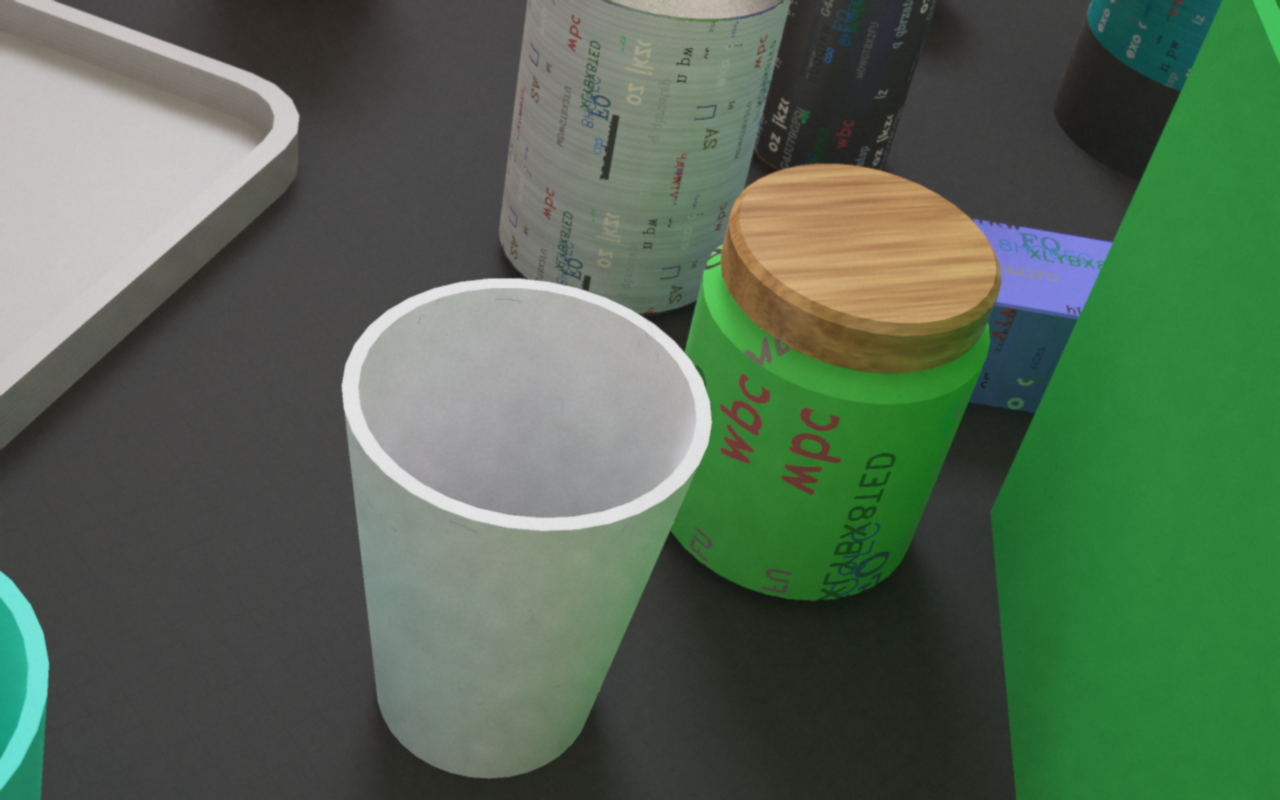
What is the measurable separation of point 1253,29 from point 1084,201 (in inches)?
10.42

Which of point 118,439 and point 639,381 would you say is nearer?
point 639,381

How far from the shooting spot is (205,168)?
49.6 cm

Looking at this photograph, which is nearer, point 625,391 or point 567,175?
point 625,391

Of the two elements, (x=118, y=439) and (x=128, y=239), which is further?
(x=128, y=239)

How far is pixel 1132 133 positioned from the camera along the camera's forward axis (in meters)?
0.58

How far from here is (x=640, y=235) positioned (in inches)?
17.84

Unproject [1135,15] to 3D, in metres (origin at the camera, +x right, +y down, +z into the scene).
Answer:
(0.181, -0.141, 0.565)

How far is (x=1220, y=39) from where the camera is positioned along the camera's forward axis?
0.33 metres

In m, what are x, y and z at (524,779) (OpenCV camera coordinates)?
(-0.026, 0.086, 0.350)

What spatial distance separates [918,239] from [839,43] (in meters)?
0.16

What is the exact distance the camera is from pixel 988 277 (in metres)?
0.36

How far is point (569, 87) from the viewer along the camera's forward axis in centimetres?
42.9

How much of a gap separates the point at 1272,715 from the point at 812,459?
0.444ft

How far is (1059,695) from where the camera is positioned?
1.154ft

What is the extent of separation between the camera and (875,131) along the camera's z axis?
0.54m
